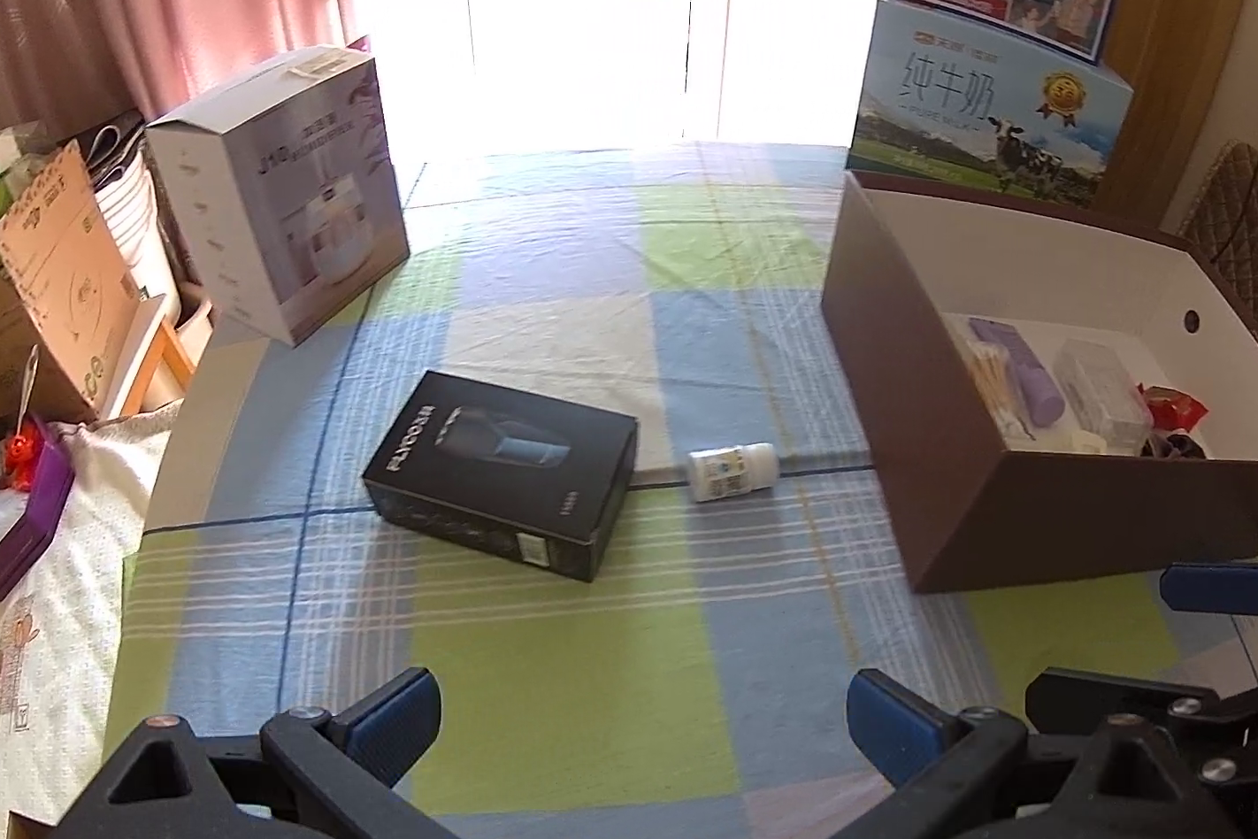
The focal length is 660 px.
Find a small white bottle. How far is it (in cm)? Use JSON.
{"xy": [733, 473], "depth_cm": 35.1}
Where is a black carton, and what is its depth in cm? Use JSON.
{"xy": [501, 475], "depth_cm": 31.5}
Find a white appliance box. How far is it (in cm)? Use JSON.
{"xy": [282, 219], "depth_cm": 35.5}
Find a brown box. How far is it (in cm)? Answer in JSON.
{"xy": [941, 449], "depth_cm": 29.1}
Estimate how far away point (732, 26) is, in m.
1.300
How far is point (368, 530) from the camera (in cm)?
34.5
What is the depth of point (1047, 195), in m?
0.534
